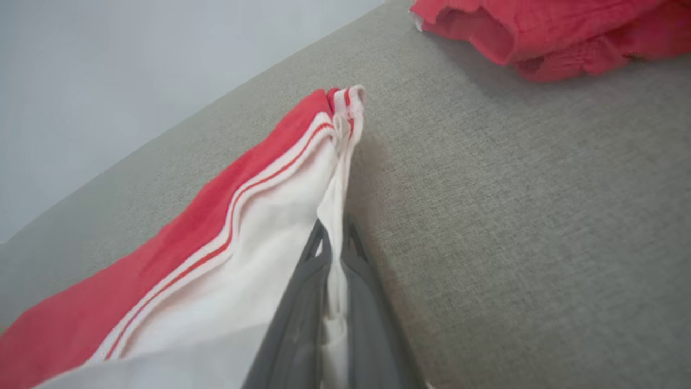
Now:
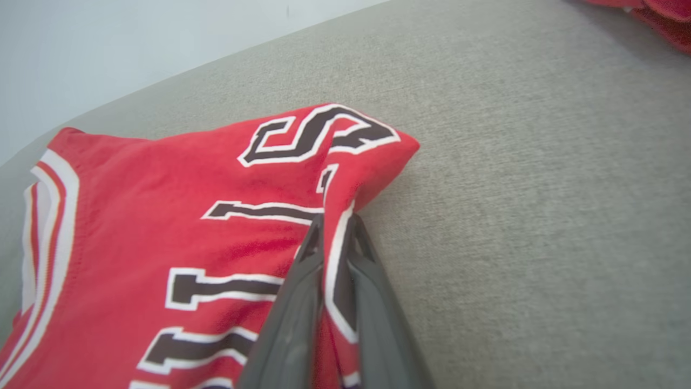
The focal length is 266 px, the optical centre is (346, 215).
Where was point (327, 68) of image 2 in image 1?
[220, 154]
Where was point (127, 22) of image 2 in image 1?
[61, 120]
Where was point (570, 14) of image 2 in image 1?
[429, 54]
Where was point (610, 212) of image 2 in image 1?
[451, 295]
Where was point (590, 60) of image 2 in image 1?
[441, 108]
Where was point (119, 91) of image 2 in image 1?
[70, 184]
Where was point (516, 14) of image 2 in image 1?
[383, 63]
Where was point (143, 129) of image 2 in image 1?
[68, 243]
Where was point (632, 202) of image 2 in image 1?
[473, 279]
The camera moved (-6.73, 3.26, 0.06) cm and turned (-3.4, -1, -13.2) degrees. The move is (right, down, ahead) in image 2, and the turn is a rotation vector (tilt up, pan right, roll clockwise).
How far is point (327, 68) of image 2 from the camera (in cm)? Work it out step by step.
In image 1: (220, 154)
Lens distortion: small
Without the rotation = (220, 154) rotated by (3.4, 1, 13.2) degrees = (243, 111)
Disparity in x = 243 − 327 = -84 px
Pixels from centre = 243 − 346 = -103 px
Depth = (focal length × move right − pixels from centre × move ahead) ÷ disparity = (266 × (-6.73) − (-103) × 0.06) ÷ (-84) = (-1790.18 − (-6.18)) ÷ (-84) = -1784 ÷ (-84) = 21.2 cm
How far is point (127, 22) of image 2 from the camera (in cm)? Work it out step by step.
In image 1: (61, 120)
Lens distortion: too large to triangulate
Depth by eye ≈ 46.5 cm
